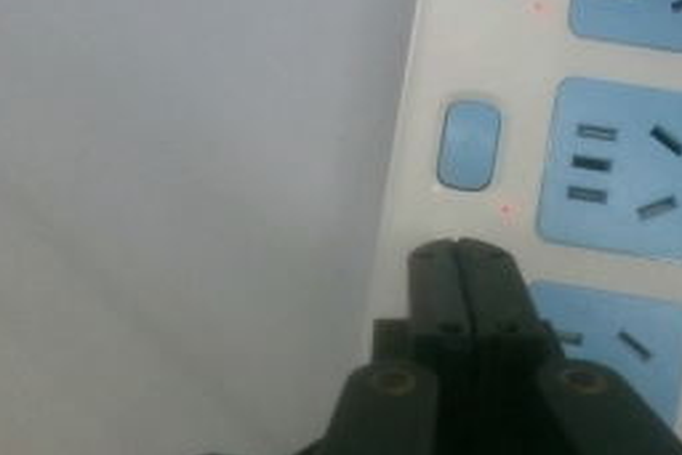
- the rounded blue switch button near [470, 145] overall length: 1.9 centimeters
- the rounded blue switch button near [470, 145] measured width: 1.2 centimeters
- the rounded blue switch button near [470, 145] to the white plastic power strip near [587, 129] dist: 2.4 centimeters
